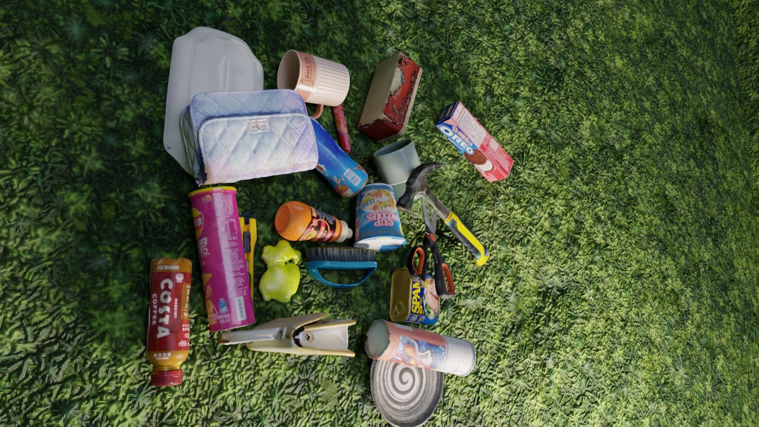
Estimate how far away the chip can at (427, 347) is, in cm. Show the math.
Opposite edges: (366, 335), (475, 363)
True size parallel to the image plane ≈ 20.5 cm
Size in the image = √((475 - 366)² + (363 - 335)²) = 113 px
Focal length ≈ 540 px
Depth = focal length · true size / size in the image = 540 · 20.5 / 113 = 98.0 cm
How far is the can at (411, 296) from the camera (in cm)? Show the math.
Opposite edges: (406, 268), (406, 322)
True size parallel to the image plane ≈ 10.5 cm
Size in the image = 322 - 268 = 54 px
Depth = focal length · true size / size in the image = 540 · 10.5 / 54 = 105.0 cm
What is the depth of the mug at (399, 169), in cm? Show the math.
Opposite edges: (380, 148), (398, 198)
True size parallel to the image plane ≈ 10.5 cm
Size in the image = √((398 - 380)² + (198 - 148)²) = 53 px
Depth = focal length · true size / size in the image = 540 · 10.5 / 53 = 107.0 cm
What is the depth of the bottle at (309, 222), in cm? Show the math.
Opposite edges: (274, 227), (352, 230)
True size parallel to the image plane ≈ 13.5 cm
Size in the image = √((352 - 274)² + (230 - 227)²) = 78 px
Depth = focal length · true size / size in the image = 540 · 13.5 / 78 = 93.5 cm
